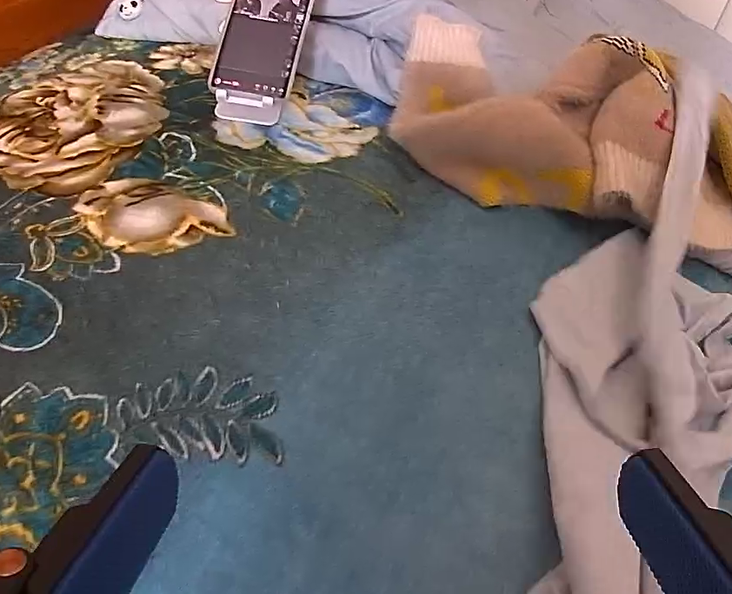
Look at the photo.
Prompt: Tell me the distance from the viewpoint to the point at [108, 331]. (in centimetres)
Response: about 31.8 cm

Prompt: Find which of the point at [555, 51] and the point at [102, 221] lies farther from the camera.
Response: the point at [555, 51]

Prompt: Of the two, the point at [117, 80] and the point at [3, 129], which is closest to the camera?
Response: the point at [3, 129]

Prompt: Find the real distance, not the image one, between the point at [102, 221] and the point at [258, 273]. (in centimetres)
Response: about 13.8 cm

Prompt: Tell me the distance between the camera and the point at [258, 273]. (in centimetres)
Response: about 37.1 cm

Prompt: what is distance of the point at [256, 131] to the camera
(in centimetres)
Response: about 48.3 cm

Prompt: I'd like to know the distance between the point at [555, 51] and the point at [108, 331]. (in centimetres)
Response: about 68.0 cm

